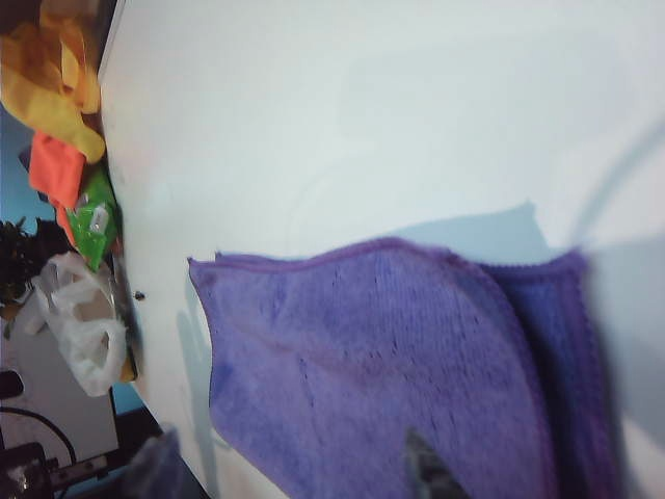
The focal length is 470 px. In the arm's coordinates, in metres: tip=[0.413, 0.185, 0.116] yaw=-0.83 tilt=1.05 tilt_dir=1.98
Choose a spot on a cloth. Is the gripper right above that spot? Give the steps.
Cloth: pixel (354, 345)
Where the gripper would land: (523, 354)
Offset right in the picture: about -0.074 m
Offset up in the picture: about -0.029 m
Picture right, in the arm's axes = (cos(yaw), sin(yaw)) = (cos(-0.83), sin(-0.83)) = (0.675, -0.738)
Picture up, in the arm's axes = (-sin(yaw), cos(yaw)) = (0.738, 0.675)
Move = offset right * picture right + offset up * picture up = -0.074 * (0.675, -0.738) + (-0.029) * (0.738, 0.675) = (-0.071, 0.035) m
Target = tip + move = (0.413, 0.185) + (-0.071, 0.035) = (0.342, 0.220) m
Length of the move = sqrt((-0.071)^2 + 0.035^2) = 0.079 m
Lined up (within 0.02 m)? 0.079 >= 0.02, so no
